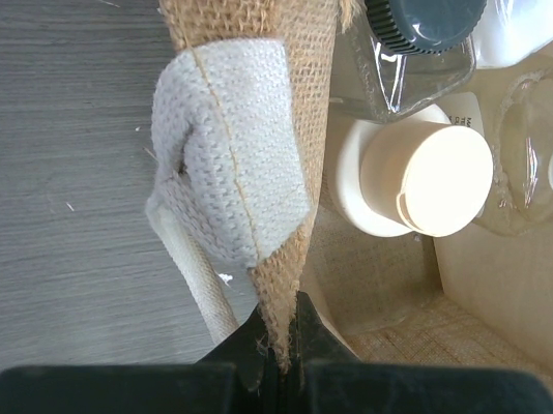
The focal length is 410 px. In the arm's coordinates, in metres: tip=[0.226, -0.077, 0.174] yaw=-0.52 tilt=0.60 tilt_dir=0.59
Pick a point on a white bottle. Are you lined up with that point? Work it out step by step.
White bottle: pixel (515, 28)
Going straight down, the gripper lands at: (219, 197)
Gap right in the picture ≈ 0.085 m
Gap up in the picture ≈ 0.093 m
Picture right, in the arm's axes = (cos(yaw), sin(yaw)) = (cos(-0.52), sin(-0.52)) = (0.868, -0.497)
Picture up, in the arm's axes = (-sin(yaw), cos(yaw)) = (0.497, 0.868)
Move = gap right × picture right + gap up × picture up = 0.085 × (0.868, -0.497) + 0.093 × (0.497, 0.868) = (0.120, 0.038) m
Goal = tip + move = (0.226, -0.077) + (0.120, 0.038) = (0.346, -0.039) m
Distance to move = √(0.120² + 0.038²) = 0.126 m
Lined up (within 0.02 m)? 0.126 ≥ 0.02, so no
